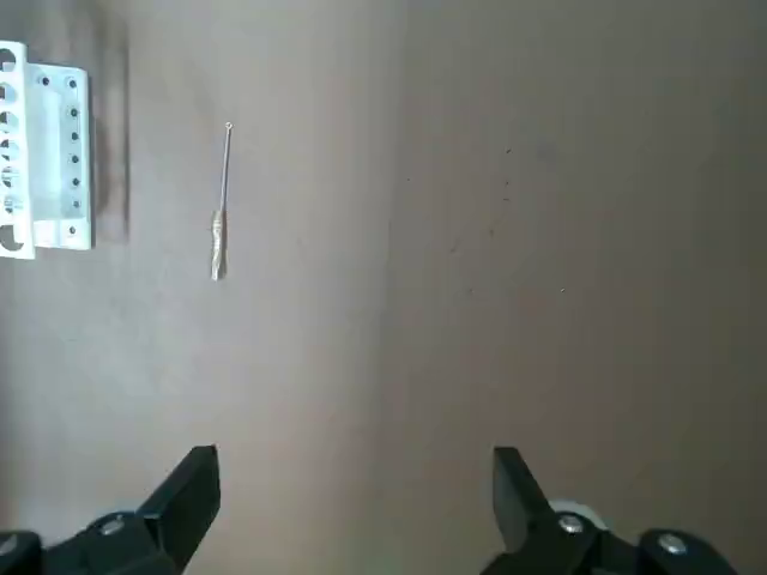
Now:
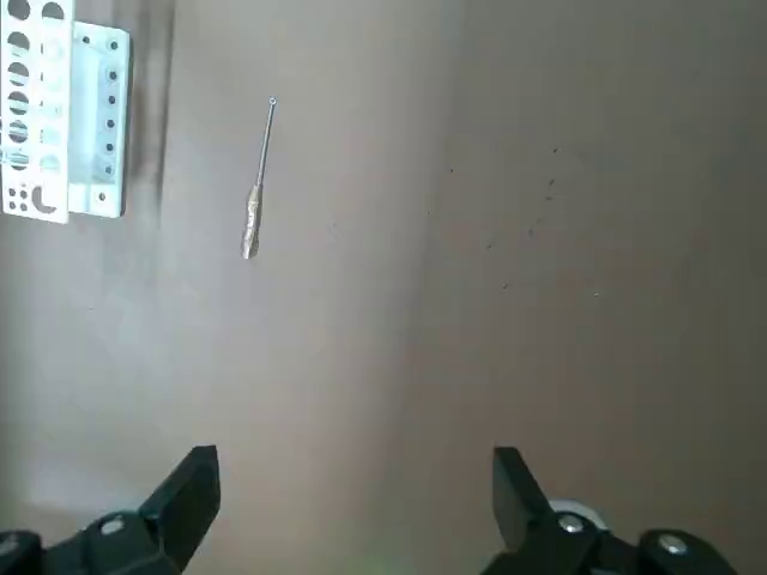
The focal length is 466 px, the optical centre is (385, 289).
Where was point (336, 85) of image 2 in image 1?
[288, 105]
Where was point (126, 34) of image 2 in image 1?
[83, 72]
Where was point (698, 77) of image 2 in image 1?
[641, 69]
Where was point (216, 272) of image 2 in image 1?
[188, 295]
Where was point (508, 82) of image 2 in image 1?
[456, 88]
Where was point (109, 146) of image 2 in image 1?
[75, 181]
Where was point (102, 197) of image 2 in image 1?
[72, 230]
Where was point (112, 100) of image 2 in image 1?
[74, 136]
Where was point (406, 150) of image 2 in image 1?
[362, 162]
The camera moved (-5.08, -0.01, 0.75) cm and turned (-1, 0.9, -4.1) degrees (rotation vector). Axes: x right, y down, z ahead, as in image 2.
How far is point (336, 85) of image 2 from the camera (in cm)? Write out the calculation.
Match in image 1: (288, 105)
Lens distortion: small
With the camera's turn undone = (288, 105) rotated by (1, -0.9, 4.1) degrees = (293, 88)
Disparity in x = 293 - 336 = -43 px
Pixels from centre = 293 - 385 = -92 px
Depth = (focal length * move right - pixels from centre * move ahead) / disparity = (466 * (-5.08) - (-92) * 0.75) / (-43) = (-2367.28 - (-69)) / (-43) = -2298.28 / (-43) = 53.4 cm
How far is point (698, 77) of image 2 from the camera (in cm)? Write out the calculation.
Match in image 1: (641, 69)
Lens distortion: small
With the camera's turn undone = (641, 69) rotated by (1, -0.9, 4.1) degrees = (649, 80)
Disparity in x = 649 - 698 = -49 px
Pixels from centre = 649 - 385 = 264 px
Depth = (focal length * move right - pixels from centre * move ahead) / disparity = (466 * (-5.08) - 264 * 0.75) / (-49) = (-2367.28 - 198) / (-49) = -2565.28 / (-49) = 52.4 cm
